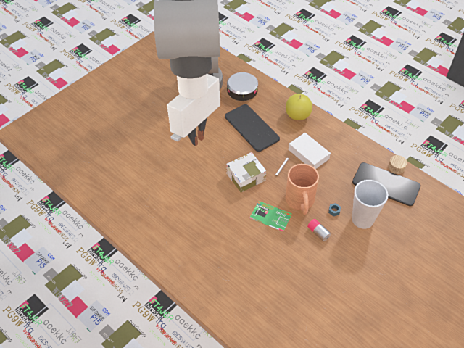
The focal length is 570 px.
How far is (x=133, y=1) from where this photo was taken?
10.589 ft

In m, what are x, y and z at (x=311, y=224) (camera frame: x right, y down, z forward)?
(0.179, 0.114, 1.290)

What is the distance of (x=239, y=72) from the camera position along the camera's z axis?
5.172 ft

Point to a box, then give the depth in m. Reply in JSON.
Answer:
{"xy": [309, 151], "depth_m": 1.417}

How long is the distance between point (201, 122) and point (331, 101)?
1.802 m

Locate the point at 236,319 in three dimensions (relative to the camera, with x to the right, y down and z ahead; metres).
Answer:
(0.010, 0.300, 1.179)

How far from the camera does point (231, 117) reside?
1.511m

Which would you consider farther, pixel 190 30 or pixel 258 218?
pixel 258 218

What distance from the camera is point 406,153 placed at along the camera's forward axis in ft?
8.326

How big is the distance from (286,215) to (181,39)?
0.597m

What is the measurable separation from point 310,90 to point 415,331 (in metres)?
1.781

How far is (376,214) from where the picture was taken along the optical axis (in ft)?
4.133

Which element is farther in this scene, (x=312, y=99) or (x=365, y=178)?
(x=312, y=99)

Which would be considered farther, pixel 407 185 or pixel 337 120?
pixel 337 120

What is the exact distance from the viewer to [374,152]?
1.444 metres

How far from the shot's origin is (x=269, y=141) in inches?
57.51

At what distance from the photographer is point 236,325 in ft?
3.841

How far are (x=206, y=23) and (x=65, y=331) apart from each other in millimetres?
1547
